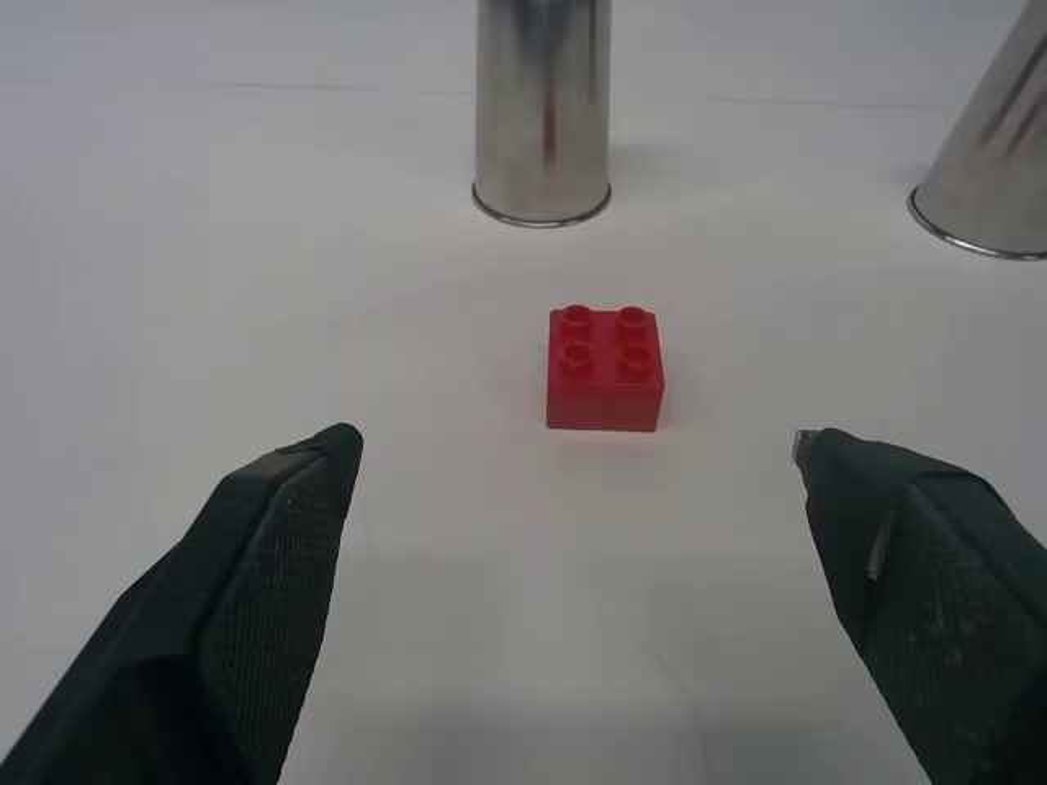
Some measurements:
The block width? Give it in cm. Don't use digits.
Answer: three centimetres
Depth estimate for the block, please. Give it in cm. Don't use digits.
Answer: seventeen centimetres
